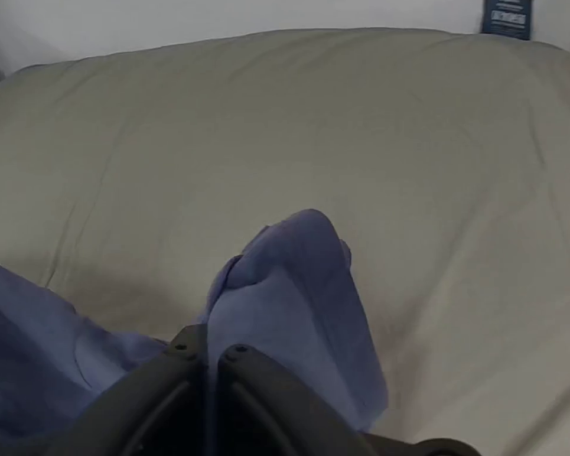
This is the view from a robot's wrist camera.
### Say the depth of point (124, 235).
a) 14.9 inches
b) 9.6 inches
a

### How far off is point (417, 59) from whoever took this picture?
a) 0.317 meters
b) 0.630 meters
b

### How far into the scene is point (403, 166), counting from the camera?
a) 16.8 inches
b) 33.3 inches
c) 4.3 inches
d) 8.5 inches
a

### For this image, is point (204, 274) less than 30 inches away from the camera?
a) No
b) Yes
b

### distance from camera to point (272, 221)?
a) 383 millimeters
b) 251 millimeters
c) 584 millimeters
a

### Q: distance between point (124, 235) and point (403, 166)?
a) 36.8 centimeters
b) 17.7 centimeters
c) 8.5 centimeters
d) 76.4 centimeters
a

